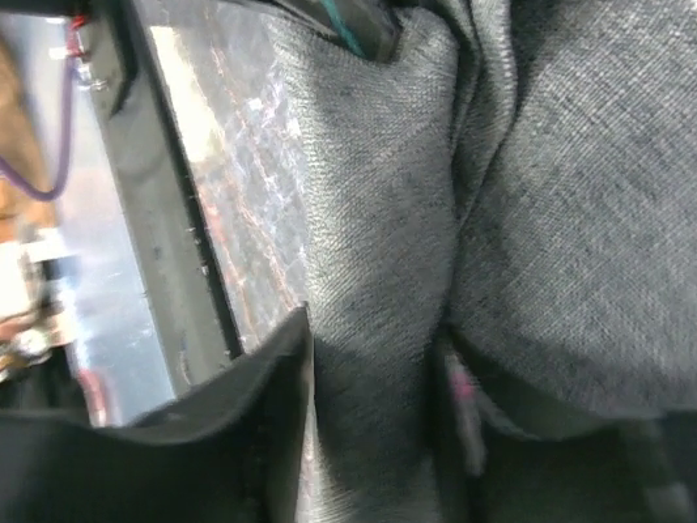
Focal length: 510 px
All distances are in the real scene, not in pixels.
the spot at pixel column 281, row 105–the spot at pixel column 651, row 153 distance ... 0.136 meters
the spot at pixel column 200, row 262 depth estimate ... 0.294 meters
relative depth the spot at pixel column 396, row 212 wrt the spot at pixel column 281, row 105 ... -0.079 meters
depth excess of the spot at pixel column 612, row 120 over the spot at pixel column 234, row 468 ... 0.034 meters
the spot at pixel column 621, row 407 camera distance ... 0.109 meters
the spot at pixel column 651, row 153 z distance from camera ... 0.094 meters
